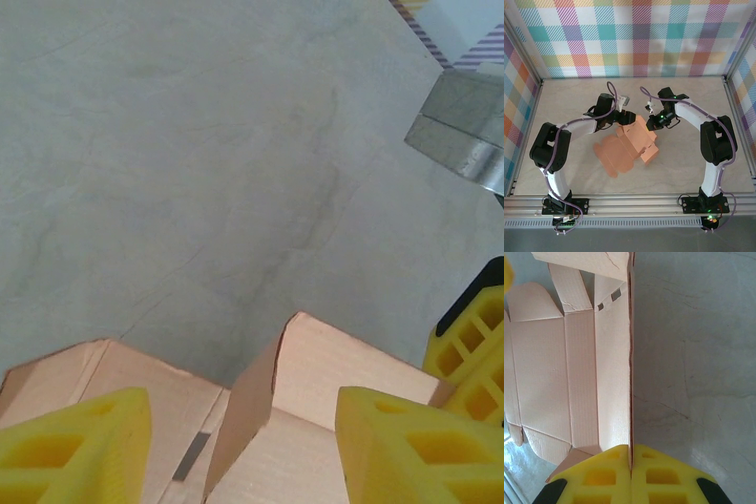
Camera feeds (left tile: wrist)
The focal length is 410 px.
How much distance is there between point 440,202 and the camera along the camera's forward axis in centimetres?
38.7

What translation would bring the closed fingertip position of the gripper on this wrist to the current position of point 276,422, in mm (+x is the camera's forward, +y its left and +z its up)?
(19, -9, -11)

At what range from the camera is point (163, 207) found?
232mm

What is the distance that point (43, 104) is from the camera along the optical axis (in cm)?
22.0

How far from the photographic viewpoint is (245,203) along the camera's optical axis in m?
0.265

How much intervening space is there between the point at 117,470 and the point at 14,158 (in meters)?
0.181

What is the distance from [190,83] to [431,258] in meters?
0.233

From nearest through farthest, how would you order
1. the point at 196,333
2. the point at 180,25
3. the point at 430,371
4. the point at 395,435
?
the point at 395,435 → the point at 430,371 → the point at 196,333 → the point at 180,25

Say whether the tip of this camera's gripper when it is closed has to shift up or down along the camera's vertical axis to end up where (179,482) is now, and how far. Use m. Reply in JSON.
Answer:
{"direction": "down", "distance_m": 0.043}

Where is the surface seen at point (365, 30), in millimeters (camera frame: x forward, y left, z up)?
(464, -128, 249)

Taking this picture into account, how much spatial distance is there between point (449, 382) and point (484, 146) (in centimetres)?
8.8

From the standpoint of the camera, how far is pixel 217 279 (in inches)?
9.07

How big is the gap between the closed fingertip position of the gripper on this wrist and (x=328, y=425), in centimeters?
3.8

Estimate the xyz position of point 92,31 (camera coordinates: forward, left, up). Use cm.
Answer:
(25.9, 10.3, 14.1)

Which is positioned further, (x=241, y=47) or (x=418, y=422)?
(x=241, y=47)

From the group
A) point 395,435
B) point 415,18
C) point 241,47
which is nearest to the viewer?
point 395,435

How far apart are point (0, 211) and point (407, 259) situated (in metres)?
0.277

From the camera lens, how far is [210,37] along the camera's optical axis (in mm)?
318

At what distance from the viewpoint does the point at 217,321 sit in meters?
0.220

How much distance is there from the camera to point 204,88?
290 millimetres

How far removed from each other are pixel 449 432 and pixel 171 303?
159 millimetres

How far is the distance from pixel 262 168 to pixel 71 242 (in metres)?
0.141

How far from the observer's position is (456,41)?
1.883 feet

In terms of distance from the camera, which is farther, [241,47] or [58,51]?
[241,47]

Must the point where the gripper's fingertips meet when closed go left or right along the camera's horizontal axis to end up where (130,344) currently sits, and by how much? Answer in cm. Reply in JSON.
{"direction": "left", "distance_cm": 5.5}

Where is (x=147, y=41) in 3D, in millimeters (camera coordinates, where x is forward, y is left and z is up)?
(281, 72, 145)

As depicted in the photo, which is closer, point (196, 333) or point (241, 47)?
point (196, 333)
